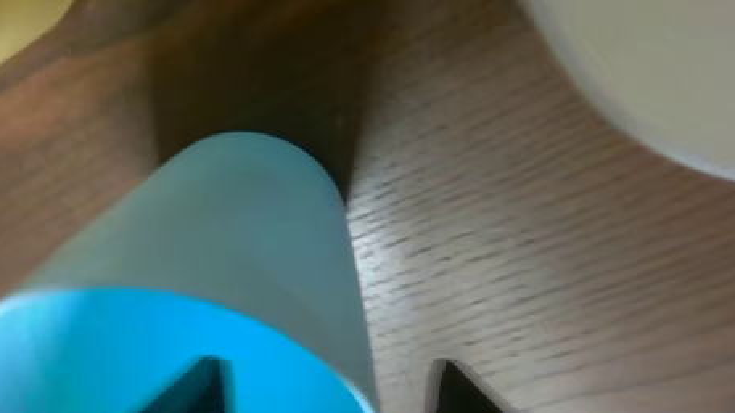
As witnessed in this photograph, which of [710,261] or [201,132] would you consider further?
[710,261]

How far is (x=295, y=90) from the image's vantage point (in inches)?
5.54

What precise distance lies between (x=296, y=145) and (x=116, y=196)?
0.060 meters

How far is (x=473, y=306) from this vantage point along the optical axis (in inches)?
6.97

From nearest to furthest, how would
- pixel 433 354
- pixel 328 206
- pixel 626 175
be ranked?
pixel 328 206, pixel 626 175, pixel 433 354

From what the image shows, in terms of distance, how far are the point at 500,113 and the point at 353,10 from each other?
0.158ft

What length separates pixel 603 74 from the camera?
14.0cm

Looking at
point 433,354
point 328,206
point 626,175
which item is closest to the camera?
point 328,206

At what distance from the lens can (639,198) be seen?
0.158 metres

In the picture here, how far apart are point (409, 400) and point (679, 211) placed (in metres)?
0.112

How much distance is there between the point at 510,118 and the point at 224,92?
78mm

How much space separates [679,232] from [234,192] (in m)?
0.133

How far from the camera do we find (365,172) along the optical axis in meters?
0.153

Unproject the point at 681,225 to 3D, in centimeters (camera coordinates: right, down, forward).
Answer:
(9.3, 0.6, 16.2)

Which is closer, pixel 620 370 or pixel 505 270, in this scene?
pixel 505 270

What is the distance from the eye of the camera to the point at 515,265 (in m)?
0.169

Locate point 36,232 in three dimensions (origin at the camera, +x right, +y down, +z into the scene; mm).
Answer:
(-109, 8, 162)

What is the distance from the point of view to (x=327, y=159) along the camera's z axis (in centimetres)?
15.1

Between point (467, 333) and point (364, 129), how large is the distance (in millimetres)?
83

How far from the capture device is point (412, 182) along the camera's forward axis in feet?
0.507

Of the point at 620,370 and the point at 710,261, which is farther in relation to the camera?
the point at 620,370

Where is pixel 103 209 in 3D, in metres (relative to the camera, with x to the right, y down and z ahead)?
(-0.084, 0.001, 0.159)

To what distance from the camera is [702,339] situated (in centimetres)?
18.4
